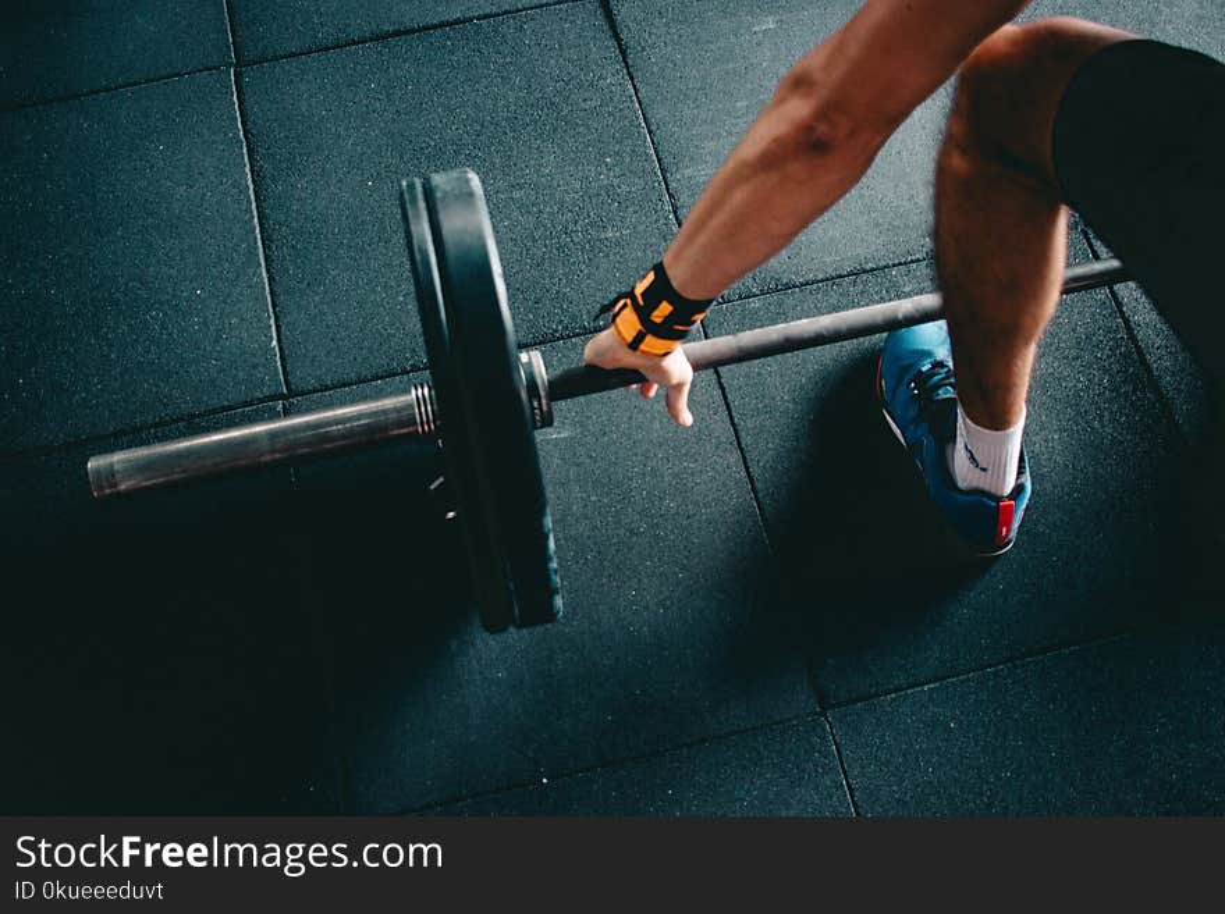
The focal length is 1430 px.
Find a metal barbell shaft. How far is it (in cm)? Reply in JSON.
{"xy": [561, 386], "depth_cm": 151.5}
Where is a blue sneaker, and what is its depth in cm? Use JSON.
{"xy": [936, 429], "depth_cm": 177.3}
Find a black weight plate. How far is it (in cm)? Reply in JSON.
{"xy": [492, 391], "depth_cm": 130.4}
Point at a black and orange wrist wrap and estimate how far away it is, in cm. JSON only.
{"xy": [654, 315], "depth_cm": 145.6}
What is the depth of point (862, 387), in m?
1.931
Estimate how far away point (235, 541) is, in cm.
184.1
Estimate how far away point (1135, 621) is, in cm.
182.2
